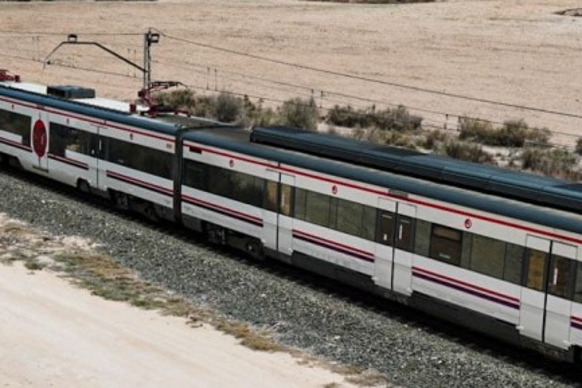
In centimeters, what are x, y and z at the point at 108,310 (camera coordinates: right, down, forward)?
(-355, 227, 2118)

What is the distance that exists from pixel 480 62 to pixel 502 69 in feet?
10.2

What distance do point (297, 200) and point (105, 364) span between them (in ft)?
20.9

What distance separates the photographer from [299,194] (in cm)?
2294

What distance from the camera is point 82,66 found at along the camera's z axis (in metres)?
70.4

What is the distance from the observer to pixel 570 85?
62147 mm

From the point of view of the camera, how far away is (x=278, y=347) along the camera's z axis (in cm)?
1949

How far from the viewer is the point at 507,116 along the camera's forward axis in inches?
2101

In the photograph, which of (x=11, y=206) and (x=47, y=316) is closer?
(x=47, y=316)

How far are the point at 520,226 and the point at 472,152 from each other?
22802mm

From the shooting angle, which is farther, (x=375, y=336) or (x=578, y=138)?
(x=578, y=138)

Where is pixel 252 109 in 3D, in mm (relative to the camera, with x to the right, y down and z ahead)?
(-1816, -3880, 51345)

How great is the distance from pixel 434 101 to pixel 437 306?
1548 inches

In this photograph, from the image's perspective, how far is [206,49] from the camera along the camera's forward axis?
262ft

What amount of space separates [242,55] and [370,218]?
187 feet

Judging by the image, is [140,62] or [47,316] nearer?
[47,316]

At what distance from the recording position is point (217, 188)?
82.8 feet

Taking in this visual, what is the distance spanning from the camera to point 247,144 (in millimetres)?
24838

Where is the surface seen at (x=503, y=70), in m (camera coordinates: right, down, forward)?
(12.71, -7.36, 67.74)

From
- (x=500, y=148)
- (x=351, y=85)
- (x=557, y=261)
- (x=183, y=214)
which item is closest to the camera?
(x=557, y=261)

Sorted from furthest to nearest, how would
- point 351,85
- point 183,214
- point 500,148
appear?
point 351,85 → point 500,148 → point 183,214

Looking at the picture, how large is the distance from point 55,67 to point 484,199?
5340 cm

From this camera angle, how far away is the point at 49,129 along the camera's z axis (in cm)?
3152
